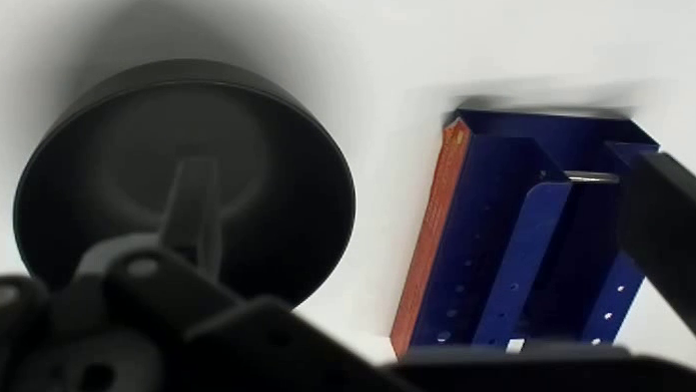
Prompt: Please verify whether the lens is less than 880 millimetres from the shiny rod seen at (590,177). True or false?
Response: True

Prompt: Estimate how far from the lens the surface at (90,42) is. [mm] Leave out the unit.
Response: 365

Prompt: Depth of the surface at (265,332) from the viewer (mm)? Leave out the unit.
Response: 91

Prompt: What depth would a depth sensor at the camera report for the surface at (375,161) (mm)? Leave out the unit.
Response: 427

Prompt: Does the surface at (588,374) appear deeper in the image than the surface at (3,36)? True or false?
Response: False

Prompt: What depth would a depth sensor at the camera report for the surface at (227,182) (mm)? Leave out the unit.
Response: 412

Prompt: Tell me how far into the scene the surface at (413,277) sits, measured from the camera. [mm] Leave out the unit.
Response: 466

